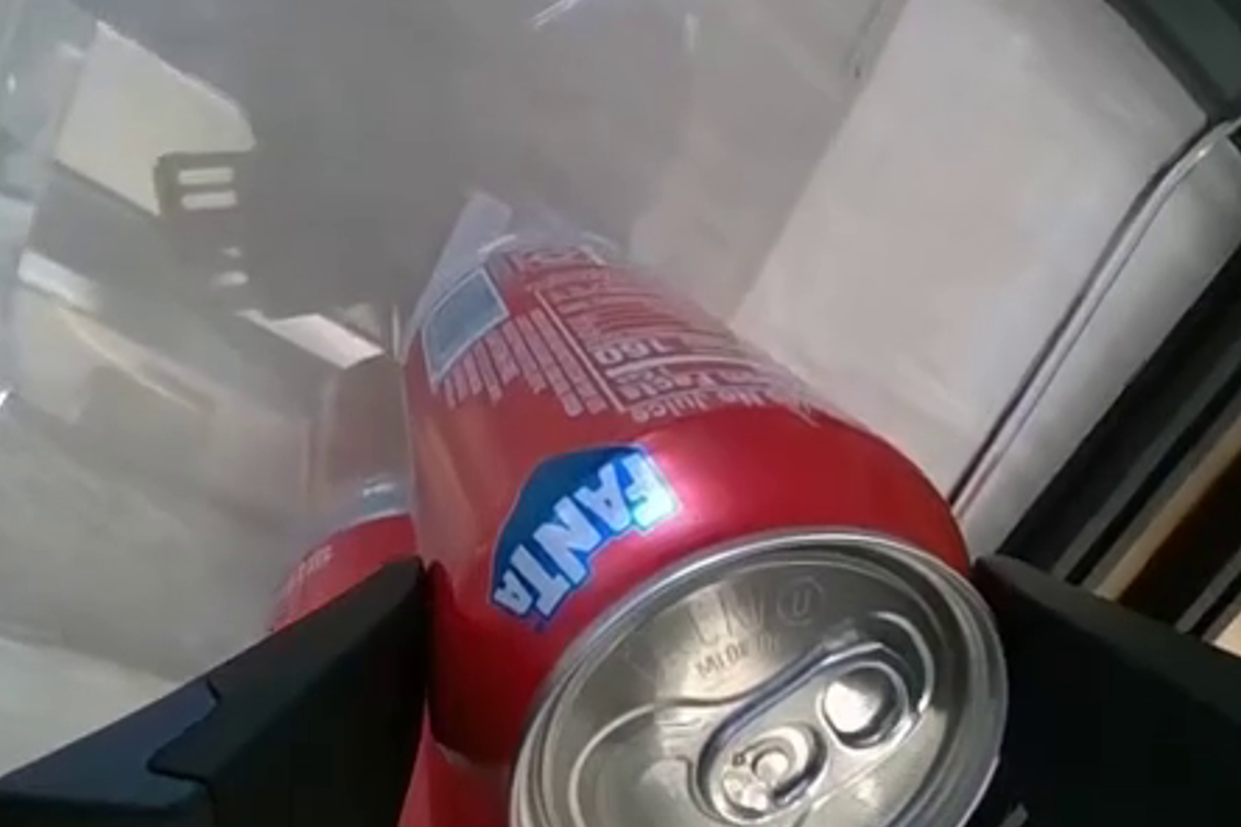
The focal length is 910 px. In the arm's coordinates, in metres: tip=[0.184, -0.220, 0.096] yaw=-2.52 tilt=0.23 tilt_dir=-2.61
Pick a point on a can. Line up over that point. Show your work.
Can: at (716, 677)
Spot straight below the gripper: (714, 595)
Offset right in the image ≈ -0.007 m
Offset up in the image ≈ 0.004 m
Image right, in the arm's axes = (cos(yaw), sin(yaw)) = (cos(-2.52), sin(-2.52)) = (-0.813, -0.582)
Image up, in the arm's axes = (-sin(yaw), cos(yaw)) = (0.582, -0.813)
Move = offset right · image right + offset up · image up = -0.007 · (-0.813, -0.582) + 0.004 · (0.582, -0.813) = (0.008, 0.001) m
Target = tip + move = (0.184, -0.220) + (0.008, 0.001) = (0.192, -0.219) m
Distance to move = √(0.008² + 0.001²) = 0.008 m
Lined up before moving (within 0.02 m)? 0.008 < 0.02, so yes
